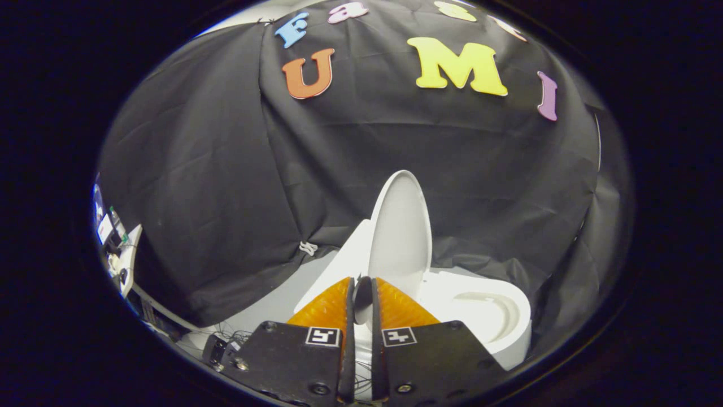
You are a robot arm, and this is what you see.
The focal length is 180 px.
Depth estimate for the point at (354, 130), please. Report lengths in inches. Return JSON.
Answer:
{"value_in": 34.2}
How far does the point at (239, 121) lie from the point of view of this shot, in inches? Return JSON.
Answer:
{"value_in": 29.3}
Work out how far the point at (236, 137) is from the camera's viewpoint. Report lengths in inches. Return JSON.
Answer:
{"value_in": 30.5}
